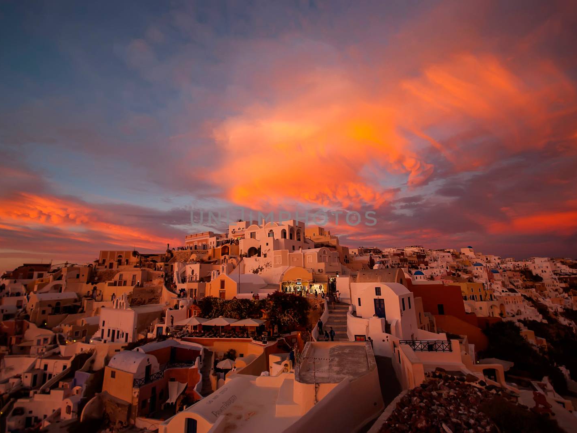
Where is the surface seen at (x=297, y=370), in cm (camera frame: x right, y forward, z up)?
(23, 811, -393)

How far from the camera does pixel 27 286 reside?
38889 millimetres

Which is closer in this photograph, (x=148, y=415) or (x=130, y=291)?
(x=148, y=415)

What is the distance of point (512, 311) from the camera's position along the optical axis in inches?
1280

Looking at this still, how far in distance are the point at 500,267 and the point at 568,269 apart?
1276cm

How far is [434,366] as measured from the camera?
9.14m

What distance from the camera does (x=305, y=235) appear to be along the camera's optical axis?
50340 mm

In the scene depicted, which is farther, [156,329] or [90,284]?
[90,284]

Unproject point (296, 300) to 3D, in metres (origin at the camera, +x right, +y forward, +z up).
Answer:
(0.56, 23.59, -6.26)

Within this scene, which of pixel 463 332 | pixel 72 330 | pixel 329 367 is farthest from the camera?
pixel 72 330

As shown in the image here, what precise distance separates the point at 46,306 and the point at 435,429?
3970 centimetres

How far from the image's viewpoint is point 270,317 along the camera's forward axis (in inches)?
905

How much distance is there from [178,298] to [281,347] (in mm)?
15637

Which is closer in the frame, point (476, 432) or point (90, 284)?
point (476, 432)

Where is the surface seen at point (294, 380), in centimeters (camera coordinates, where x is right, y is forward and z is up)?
(14, 765, -395)

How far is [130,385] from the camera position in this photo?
18.5m

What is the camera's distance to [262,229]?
4318 centimetres

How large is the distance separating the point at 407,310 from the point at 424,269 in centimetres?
3015

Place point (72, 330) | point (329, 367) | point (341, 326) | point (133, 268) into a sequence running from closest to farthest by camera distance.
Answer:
1. point (329, 367)
2. point (341, 326)
3. point (72, 330)
4. point (133, 268)

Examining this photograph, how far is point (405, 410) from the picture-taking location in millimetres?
6286

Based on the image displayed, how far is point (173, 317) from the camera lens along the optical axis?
87.9 ft

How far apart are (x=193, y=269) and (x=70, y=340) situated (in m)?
13.6

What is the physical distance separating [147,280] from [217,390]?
33.8m
